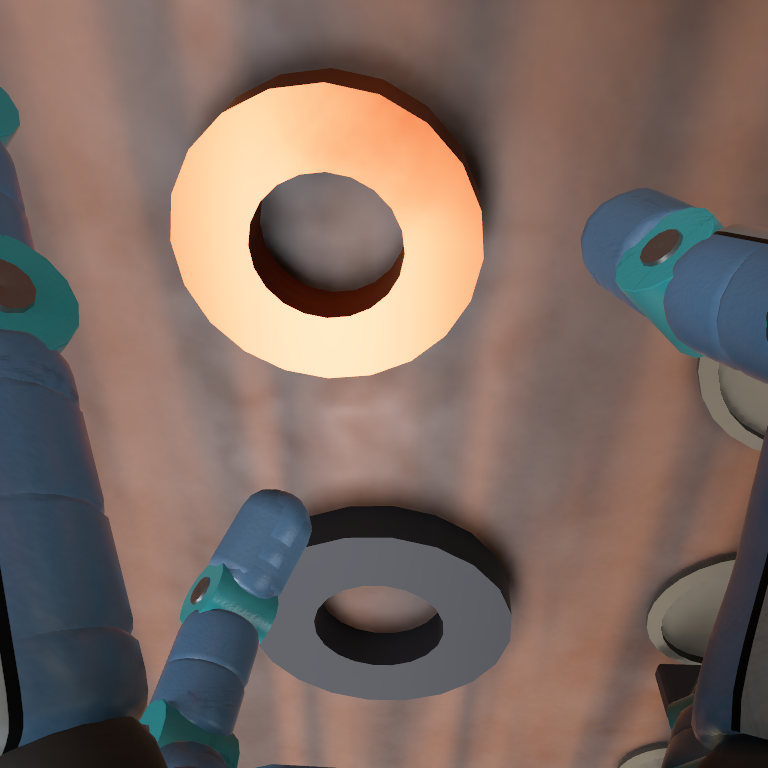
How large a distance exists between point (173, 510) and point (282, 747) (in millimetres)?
205

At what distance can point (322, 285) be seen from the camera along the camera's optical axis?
0.786ft

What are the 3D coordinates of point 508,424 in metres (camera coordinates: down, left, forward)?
(0.016, -0.048, 0.271)

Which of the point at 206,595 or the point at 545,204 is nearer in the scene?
the point at 206,595

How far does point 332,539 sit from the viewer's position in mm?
289

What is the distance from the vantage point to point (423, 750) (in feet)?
1.371

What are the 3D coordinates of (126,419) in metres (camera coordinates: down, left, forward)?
(0.014, 0.103, 0.279)

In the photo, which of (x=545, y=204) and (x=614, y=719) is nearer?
(x=545, y=204)

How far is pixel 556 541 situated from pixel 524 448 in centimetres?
5.7

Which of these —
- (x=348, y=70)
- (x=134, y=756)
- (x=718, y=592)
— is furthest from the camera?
(x=718, y=592)

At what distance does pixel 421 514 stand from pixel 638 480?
91 mm

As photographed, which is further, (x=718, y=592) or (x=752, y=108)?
(x=718, y=592)

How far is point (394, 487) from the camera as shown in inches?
11.55

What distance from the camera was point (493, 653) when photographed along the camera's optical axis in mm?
327

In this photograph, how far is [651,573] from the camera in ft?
1.036

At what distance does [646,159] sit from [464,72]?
0.061 metres

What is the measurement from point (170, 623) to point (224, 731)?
0.264 meters

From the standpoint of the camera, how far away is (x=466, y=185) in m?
0.198

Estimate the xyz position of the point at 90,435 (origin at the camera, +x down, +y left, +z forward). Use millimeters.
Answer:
(21, 120, 285)

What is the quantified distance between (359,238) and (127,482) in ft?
0.506

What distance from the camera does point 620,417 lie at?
266 mm

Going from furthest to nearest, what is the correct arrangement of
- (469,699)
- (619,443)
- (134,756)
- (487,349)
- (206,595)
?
1. (469,699)
2. (619,443)
3. (487,349)
4. (206,595)
5. (134,756)

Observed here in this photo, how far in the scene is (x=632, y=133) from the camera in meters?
0.205
